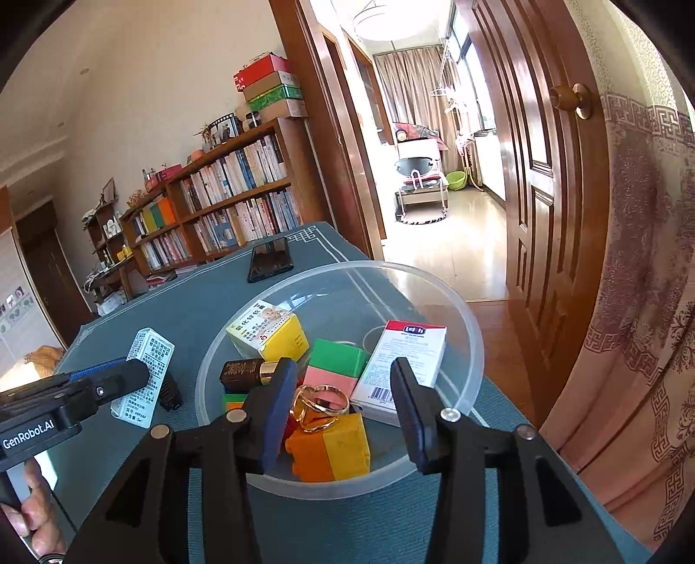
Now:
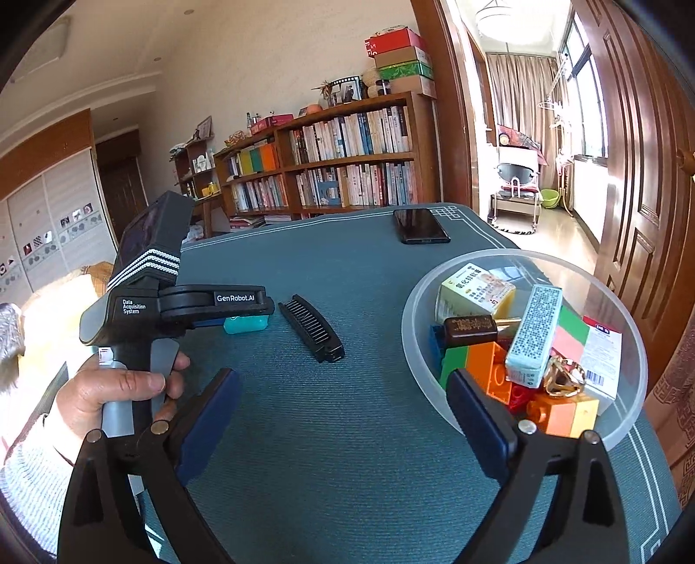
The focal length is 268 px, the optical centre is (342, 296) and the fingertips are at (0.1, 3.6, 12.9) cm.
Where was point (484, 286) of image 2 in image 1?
[261, 322]
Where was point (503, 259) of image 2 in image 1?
[311, 281]
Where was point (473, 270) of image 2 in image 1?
[257, 308]
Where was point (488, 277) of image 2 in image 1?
[269, 310]
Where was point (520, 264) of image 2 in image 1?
[324, 283]
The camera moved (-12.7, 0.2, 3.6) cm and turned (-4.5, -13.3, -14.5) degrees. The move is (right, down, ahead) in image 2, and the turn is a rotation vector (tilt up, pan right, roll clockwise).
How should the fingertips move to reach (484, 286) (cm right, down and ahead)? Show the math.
In image 1: (261, 322)
Lens distortion: too large to triangulate
Depth ≈ 18.6 cm
Right of the camera ≈ 11.0 cm
Down from the camera ≈ -0.8 cm
From the fingertips = (right, down, depth) − fingertips = (11.0, -0.8, 18.6) − (0.1, 3.6, 12.9) = (10.9, -4.4, 5.7) cm
Is that point where the fingertips would close? no
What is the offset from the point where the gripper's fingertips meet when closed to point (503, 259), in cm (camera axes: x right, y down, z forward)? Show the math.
In image 1: (311, 281)
Lens distortion: too large to triangulate
Depth ≈ 23.8 cm
Right of the camera ≈ 16.6 cm
Down from the camera ≈ -3.9 cm
From the fingertips = (right, down, depth) − fingertips = (16.6, -3.9, 23.8) − (0.1, 3.6, 12.9) = (16.5, -7.5, 10.9) cm
Is that point where the fingertips would close? no
